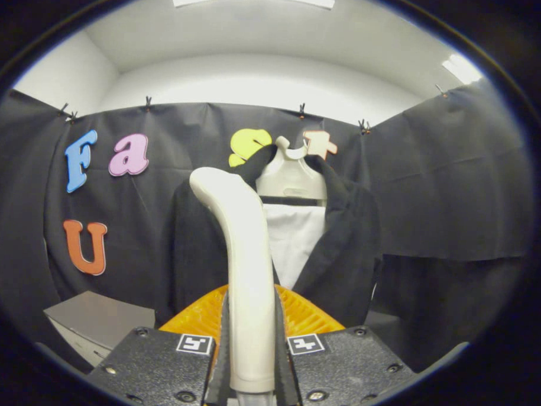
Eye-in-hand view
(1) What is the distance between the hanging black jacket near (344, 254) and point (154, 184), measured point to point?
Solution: 27.6 inches.
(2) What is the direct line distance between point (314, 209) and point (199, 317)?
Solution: 10.4 inches.
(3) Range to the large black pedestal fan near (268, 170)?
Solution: Large black pedestal fan not found.
